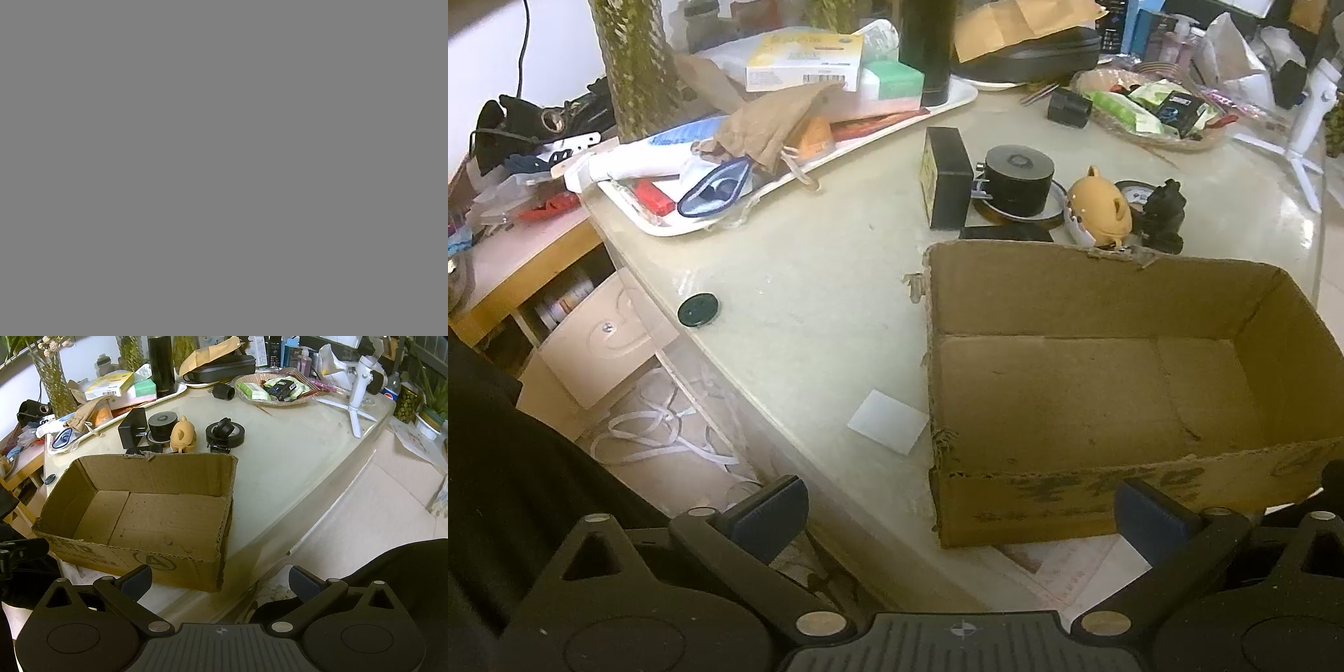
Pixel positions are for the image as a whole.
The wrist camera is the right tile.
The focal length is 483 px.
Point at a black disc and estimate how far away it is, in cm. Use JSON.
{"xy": [700, 310], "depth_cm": 29.6}
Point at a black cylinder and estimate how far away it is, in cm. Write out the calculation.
Pixel: (1018, 177)
Edge pixels: (985, 177), (1052, 183)
Size in pixels = √((1052 - 985)² + (183 - 177)²) = 67 px
True size ≈ 5.4 cm
Depth = focal length × true size / size in pixels = 483 × 5.4 / 67 = 38.9 cm
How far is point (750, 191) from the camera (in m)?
0.349
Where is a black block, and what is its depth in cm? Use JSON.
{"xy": [947, 174], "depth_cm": 32.8}
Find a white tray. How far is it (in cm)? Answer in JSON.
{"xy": [896, 124], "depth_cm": 45.6}
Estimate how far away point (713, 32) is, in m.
0.615
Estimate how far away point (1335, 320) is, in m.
1.069
